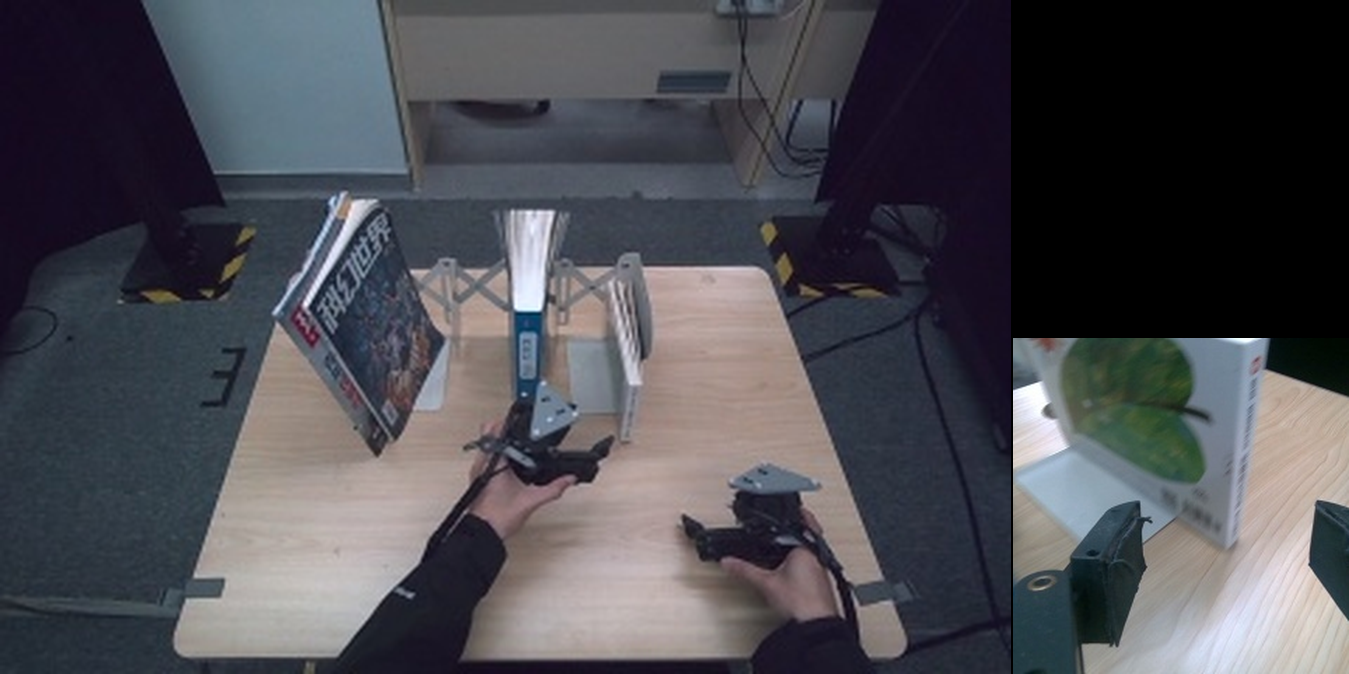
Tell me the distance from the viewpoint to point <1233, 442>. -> The depth is 149 mm.
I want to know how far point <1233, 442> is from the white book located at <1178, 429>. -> About 36 mm, straight-line.
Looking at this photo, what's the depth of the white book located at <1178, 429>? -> Looks like 170 mm.
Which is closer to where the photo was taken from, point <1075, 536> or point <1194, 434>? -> The closer one is point <1194, 434>.
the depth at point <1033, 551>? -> It's about 204 mm away.
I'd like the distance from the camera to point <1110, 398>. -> Roughly 200 mm from the viewpoint.
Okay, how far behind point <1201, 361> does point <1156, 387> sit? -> Roughly 29 mm.
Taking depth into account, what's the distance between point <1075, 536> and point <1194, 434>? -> approx 109 mm
